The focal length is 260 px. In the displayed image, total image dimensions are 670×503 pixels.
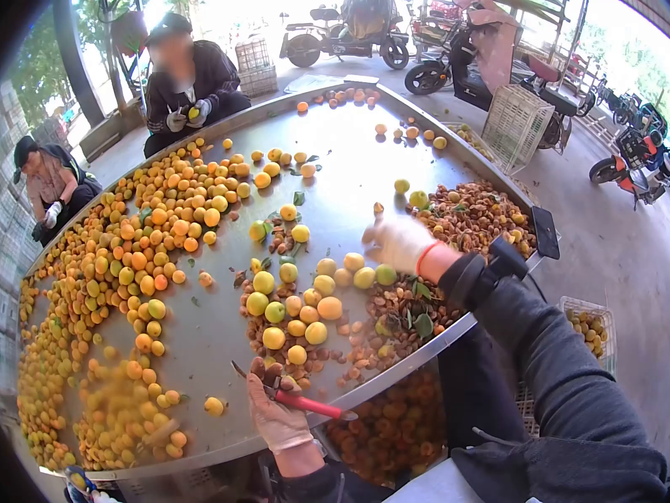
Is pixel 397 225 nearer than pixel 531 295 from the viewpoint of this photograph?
No

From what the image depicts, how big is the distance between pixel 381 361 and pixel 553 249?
0.552 m

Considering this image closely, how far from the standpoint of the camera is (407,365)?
392 millimetres

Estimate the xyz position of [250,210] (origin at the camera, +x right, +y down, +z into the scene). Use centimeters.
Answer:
(-23.9, -11.6, 69.6)

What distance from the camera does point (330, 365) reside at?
453mm

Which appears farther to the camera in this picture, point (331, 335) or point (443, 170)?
point (443, 170)

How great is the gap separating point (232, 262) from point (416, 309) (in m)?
0.432

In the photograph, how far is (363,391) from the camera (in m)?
0.377

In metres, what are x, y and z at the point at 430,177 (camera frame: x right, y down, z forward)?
(0.283, -0.222, 0.712)

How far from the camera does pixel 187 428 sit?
0.385 m

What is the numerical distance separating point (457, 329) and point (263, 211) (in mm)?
558

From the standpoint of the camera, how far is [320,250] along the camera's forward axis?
0.610 metres

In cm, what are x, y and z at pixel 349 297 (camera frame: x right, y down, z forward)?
(3.0, 9.9, 55.0)

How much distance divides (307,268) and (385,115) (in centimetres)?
72.6

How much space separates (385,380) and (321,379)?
0.422 feet

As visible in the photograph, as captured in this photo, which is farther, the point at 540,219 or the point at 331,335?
the point at 540,219

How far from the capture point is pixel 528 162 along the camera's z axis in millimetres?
1466

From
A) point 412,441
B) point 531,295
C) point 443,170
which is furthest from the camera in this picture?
point 443,170

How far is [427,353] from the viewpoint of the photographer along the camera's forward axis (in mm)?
402

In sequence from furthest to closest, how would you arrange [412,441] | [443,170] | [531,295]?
[443,170]
[412,441]
[531,295]

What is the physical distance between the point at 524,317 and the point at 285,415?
33.6 centimetres

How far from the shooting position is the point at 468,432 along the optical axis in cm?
39.0

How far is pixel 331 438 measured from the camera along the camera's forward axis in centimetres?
50.6
